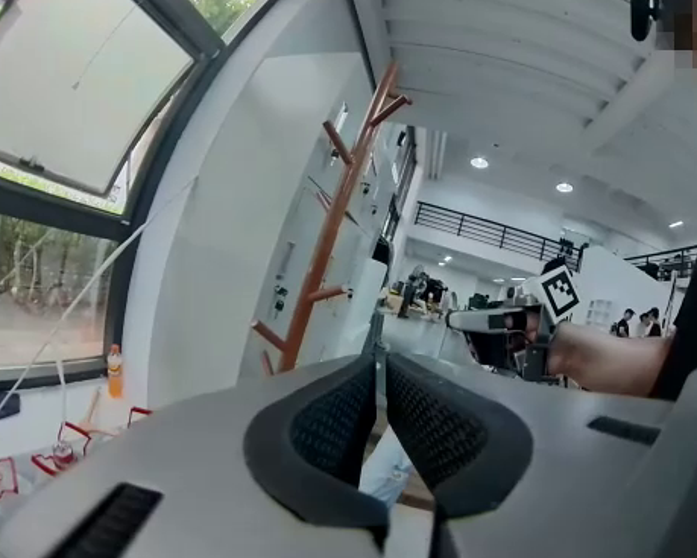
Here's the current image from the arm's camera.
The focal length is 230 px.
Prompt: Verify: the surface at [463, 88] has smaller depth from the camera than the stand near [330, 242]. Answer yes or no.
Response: no

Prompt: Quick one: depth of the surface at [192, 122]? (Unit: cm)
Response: about 76.0 cm

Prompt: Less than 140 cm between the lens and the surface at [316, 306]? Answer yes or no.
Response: yes

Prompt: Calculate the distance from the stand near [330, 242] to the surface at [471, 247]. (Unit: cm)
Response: about 422.8 cm

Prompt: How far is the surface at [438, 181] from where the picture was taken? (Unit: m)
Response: about 4.082 m

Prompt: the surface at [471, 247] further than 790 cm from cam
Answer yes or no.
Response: no

